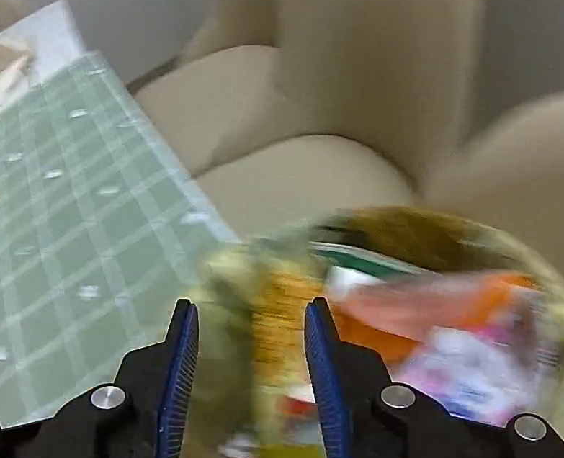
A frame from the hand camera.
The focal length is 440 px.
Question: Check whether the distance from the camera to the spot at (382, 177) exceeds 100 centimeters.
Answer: nope

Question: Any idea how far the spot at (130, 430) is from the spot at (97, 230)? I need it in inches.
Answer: roughly 12.2 inches

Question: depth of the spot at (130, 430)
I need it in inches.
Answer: roughly 2.9 inches

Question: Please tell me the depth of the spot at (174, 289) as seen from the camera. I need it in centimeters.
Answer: roughly 28.8 centimeters

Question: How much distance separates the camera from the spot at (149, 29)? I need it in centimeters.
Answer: roughly 197.7 centimeters

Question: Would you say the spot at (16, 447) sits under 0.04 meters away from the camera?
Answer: nope

